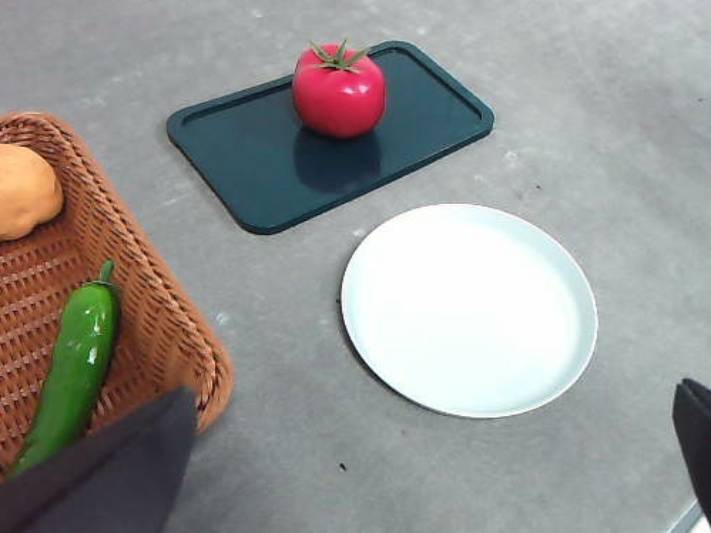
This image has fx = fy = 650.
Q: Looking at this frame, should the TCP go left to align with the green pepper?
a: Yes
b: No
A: a: Yes
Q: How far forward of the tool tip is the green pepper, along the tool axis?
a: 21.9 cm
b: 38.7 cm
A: a: 21.9 cm
